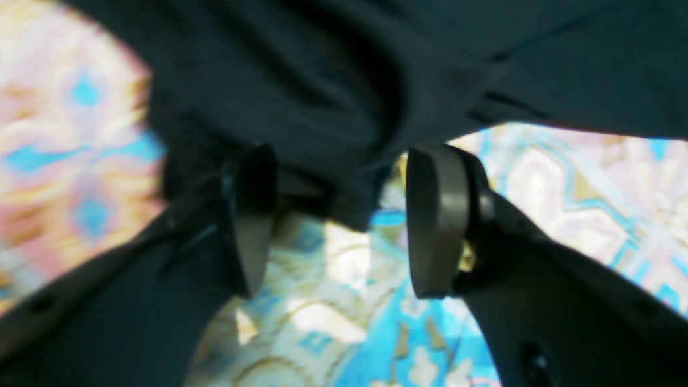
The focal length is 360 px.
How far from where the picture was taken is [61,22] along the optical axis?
136 millimetres

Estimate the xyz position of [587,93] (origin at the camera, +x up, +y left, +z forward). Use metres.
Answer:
(0.046, -0.113, 0.162)

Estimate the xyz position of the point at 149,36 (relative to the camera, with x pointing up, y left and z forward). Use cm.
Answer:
(6.0, 7.4, 13.8)

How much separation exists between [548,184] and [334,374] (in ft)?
0.403

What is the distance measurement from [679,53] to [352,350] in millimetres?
210

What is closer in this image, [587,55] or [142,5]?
[142,5]

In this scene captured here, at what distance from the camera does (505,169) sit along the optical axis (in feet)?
0.510

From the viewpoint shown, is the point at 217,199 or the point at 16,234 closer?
the point at 217,199

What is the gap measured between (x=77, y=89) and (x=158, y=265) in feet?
0.347

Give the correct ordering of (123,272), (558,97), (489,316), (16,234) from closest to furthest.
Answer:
1. (123,272)
2. (489,316)
3. (16,234)
4. (558,97)

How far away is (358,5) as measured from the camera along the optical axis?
5.73 inches

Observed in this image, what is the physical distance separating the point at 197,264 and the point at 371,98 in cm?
9.7

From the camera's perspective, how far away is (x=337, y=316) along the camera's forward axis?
145mm

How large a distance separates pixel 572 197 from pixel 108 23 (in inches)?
8.08

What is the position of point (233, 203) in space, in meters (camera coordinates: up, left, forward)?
(-0.002, 0.026, 0.085)

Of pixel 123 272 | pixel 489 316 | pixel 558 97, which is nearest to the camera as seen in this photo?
pixel 123 272

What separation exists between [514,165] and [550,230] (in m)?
0.033

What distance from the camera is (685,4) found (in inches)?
6.73

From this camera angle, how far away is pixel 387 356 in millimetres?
147

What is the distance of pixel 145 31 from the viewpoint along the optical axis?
0.453ft

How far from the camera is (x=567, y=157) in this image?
0.524 feet

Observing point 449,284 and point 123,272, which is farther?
point 449,284

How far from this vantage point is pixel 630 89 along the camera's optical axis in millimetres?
165
